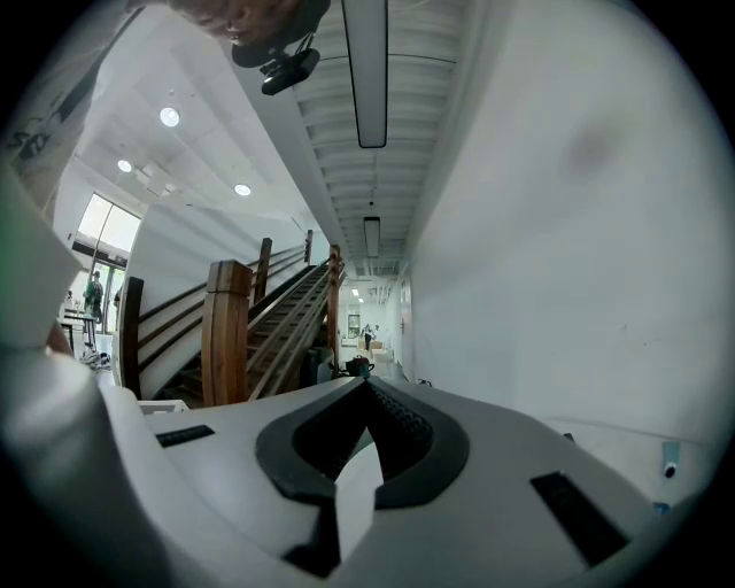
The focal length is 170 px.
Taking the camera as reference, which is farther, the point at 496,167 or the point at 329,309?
the point at 329,309

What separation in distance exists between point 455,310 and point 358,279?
336.3cm

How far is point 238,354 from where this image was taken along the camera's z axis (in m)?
0.671

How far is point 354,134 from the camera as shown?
116.9cm

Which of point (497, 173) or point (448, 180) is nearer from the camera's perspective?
point (497, 173)

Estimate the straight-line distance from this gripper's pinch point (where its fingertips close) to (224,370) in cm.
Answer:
82.5

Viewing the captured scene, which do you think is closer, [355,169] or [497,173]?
[497,173]

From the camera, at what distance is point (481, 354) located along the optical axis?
2.660 feet

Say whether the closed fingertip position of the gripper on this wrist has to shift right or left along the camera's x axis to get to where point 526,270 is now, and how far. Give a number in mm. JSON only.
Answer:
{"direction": "right", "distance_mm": 606}

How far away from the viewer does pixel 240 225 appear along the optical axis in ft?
7.659

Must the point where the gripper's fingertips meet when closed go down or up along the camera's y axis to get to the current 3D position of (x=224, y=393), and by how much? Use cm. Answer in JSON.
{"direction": "down", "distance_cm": 38.7}

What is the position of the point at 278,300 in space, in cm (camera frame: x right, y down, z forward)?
(-64.1, 5.5, 117.8)

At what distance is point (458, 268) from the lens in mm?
1103

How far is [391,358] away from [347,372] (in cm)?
177.9

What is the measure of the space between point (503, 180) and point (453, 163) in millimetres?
604

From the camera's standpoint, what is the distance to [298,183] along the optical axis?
1.499 metres

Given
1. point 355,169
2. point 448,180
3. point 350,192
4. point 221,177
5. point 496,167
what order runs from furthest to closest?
1. point 221,177
2. point 350,192
3. point 355,169
4. point 448,180
5. point 496,167

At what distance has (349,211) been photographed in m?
2.310

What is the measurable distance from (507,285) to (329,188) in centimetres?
200.7

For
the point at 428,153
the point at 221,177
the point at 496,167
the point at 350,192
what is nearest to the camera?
the point at 496,167

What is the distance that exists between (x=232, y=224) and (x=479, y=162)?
3.056 m

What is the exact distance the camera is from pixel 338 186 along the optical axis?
1.817 meters

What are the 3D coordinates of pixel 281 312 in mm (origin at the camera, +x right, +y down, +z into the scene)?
(-1127, 270, 2160)

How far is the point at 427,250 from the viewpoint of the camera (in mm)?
1804

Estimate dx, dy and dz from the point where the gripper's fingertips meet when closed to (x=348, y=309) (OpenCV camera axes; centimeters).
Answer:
(-47.8, 39.8, 448.7)

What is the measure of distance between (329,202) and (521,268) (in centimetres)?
204.7

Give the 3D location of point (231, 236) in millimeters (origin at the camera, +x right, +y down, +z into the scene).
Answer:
(-2062, -866, 2175)
